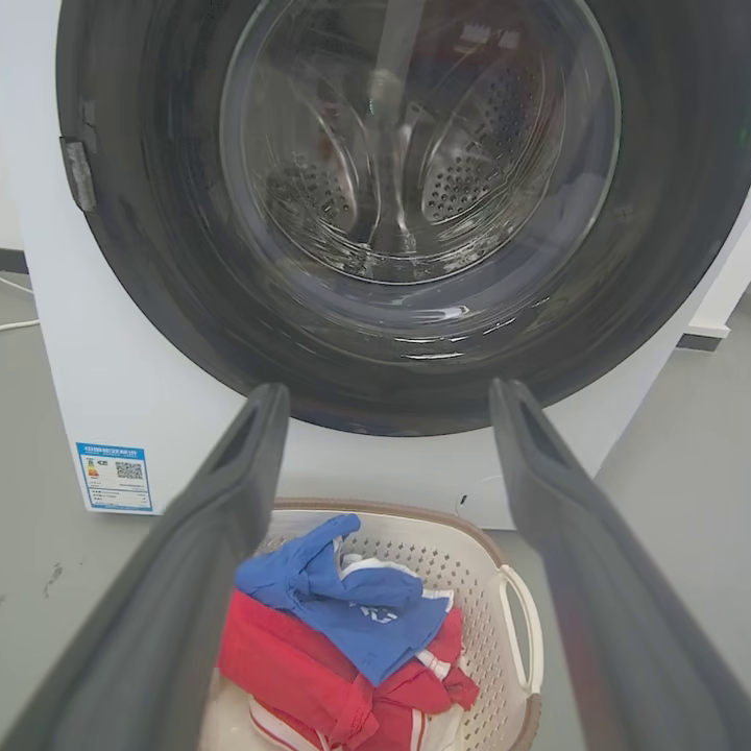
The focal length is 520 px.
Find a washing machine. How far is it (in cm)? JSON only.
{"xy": [358, 238], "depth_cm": 47.6}
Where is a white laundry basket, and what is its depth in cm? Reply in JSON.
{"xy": [418, 538], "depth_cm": 55.3}
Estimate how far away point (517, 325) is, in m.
0.463
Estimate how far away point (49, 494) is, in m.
0.641
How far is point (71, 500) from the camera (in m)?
0.638
